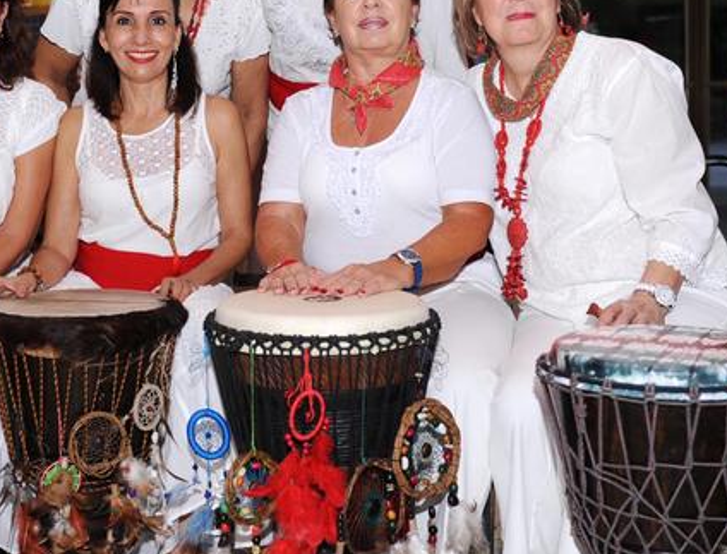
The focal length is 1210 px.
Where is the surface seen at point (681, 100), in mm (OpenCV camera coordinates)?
(678, -379, 2620)

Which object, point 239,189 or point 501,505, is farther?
point 239,189

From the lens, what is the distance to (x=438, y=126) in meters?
2.69

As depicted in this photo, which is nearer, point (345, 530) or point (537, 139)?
point (345, 530)

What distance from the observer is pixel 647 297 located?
245 cm

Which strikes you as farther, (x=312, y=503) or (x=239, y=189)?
(x=239, y=189)

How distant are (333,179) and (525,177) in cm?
43

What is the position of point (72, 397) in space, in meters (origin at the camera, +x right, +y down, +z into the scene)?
(-0.57, 0.24, 2.35)

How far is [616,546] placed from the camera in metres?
2.07

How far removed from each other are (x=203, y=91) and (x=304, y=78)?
0.41 meters

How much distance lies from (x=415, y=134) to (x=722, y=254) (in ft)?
2.35

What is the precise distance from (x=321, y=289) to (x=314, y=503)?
45 cm

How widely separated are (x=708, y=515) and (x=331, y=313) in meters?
0.71

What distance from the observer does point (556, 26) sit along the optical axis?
8.85ft

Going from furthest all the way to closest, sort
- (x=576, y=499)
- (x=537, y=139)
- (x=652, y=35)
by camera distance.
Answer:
(x=652, y=35), (x=537, y=139), (x=576, y=499)

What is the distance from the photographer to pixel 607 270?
8.43ft

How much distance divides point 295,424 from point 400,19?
100cm

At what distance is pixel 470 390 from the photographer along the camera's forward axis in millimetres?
2425

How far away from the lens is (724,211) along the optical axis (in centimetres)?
286

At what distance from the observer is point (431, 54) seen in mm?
3338

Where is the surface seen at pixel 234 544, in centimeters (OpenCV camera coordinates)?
(-25, 52, 238)

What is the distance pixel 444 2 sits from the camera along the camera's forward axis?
335 centimetres

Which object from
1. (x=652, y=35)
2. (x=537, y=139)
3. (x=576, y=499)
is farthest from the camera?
(x=652, y=35)
